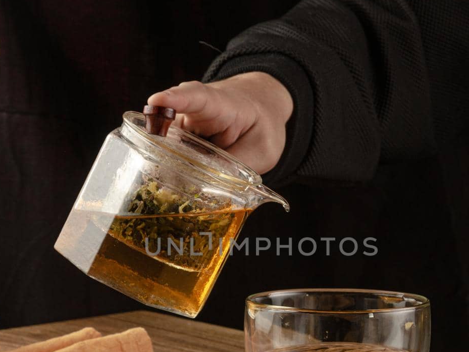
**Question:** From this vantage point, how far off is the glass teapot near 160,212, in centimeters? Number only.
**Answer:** 73.5

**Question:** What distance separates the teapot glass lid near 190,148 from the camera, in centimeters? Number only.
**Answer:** 77.3

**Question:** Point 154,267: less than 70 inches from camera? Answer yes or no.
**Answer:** yes

